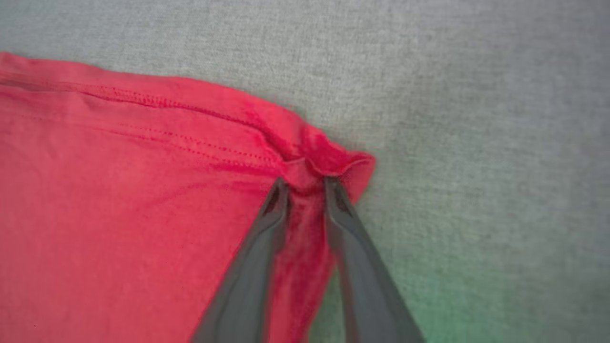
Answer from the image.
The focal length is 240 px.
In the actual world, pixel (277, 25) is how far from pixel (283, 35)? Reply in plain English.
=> That's roughly 0.7 centimeters.
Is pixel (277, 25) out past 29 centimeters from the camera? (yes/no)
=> no
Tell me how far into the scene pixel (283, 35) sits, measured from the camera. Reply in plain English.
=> Somewhere near 13.2 centimeters.
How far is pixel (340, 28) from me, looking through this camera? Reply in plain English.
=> Pixel (340, 28) sits about 12.4 centimeters away.
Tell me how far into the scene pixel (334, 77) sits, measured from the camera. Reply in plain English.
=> Approximately 12.5 centimeters.
